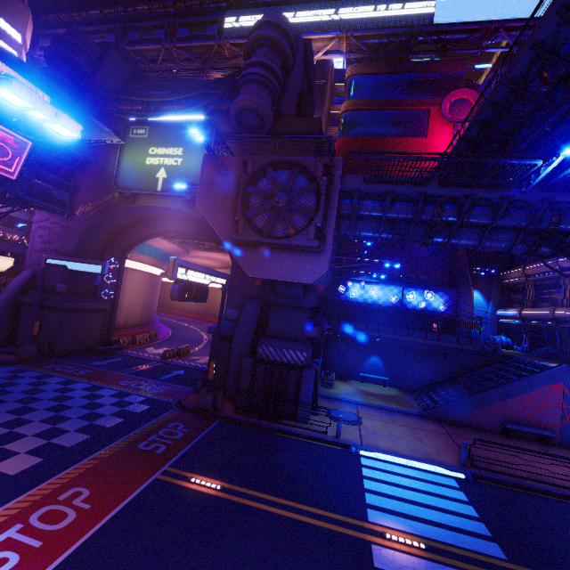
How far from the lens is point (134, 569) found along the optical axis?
20.7 feet

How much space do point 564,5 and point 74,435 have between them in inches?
978

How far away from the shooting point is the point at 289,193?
13.2 metres

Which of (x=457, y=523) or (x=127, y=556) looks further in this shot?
(x=457, y=523)

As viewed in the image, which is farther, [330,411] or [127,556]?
[330,411]

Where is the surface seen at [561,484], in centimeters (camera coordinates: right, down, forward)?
(1182, 854, 1218)

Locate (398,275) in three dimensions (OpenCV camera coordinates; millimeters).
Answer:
(12899, -1062, 32375)

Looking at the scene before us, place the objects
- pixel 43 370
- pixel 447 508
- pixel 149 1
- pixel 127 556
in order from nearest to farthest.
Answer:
pixel 127 556, pixel 447 508, pixel 43 370, pixel 149 1

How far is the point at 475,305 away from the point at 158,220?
37.4 m

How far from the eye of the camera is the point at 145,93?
73.9 ft

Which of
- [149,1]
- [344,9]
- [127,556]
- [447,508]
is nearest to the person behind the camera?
[127,556]

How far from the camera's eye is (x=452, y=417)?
1802 centimetres

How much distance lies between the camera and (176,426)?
518 inches

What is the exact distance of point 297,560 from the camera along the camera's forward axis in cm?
707

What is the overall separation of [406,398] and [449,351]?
5.94m

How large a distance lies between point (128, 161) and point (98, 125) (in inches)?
136

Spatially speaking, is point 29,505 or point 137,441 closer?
point 29,505

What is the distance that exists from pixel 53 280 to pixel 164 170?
12.5 metres

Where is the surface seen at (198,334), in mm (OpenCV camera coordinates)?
(-12949, 7371, 42500)

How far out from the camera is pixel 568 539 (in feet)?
30.1

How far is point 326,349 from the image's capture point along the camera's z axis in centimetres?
2623

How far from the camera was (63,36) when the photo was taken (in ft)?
71.7

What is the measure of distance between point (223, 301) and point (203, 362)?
12.4 metres
